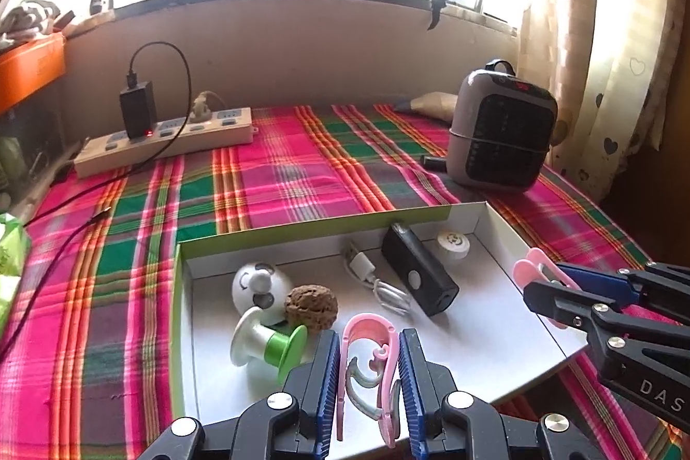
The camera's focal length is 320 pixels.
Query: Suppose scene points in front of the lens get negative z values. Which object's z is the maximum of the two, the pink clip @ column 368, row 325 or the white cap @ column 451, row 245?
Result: the pink clip
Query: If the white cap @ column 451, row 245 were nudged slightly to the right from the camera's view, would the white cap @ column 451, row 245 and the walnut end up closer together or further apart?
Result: further apart
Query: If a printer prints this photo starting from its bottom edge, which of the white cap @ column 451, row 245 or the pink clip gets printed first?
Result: the pink clip
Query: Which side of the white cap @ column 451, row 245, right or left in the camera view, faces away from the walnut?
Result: right
